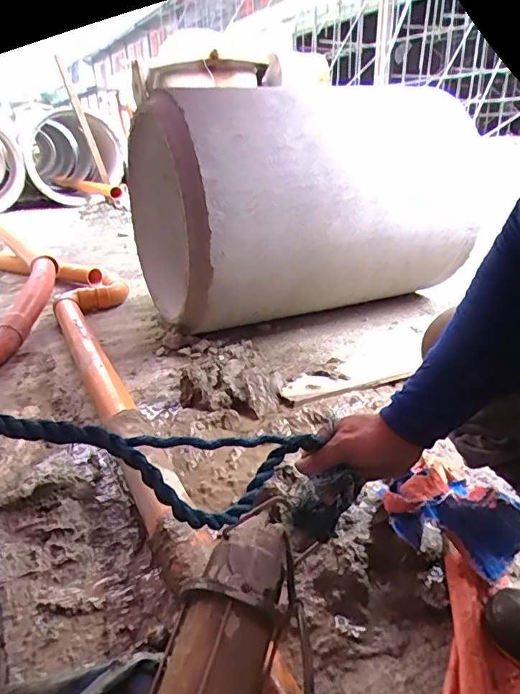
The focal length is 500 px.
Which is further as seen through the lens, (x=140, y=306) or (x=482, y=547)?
(x=140, y=306)

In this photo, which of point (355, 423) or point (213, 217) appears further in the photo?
point (213, 217)

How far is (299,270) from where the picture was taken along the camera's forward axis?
1444 mm

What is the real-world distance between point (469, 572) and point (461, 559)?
21 millimetres

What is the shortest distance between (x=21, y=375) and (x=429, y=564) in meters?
1.172

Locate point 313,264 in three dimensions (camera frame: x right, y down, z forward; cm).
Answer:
(15.4, -23.9, 144.6)

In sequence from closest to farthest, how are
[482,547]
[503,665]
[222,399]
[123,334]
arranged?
[503,665], [482,547], [222,399], [123,334]

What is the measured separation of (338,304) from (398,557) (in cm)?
110.0

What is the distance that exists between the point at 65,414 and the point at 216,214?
62.9 centimetres

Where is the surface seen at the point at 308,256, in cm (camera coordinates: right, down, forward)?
(13.9, -25.9, 143.7)

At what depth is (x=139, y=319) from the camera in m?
1.861

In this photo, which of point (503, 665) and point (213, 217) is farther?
point (213, 217)

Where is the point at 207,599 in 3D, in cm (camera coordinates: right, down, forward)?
(-5.4, 25.7, 51.0)

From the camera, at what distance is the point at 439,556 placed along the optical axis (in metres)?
0.761

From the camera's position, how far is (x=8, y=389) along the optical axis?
133.2cm

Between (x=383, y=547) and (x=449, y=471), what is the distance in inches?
10.01

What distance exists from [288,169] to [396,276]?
1.720ft

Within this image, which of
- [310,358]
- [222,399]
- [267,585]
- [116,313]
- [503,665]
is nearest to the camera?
[267,585]

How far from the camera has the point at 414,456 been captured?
0.548 m

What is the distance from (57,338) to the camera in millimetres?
1674

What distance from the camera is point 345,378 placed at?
121.9cm

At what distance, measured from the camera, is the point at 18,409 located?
48.76 inches

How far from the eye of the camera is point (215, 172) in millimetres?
1280
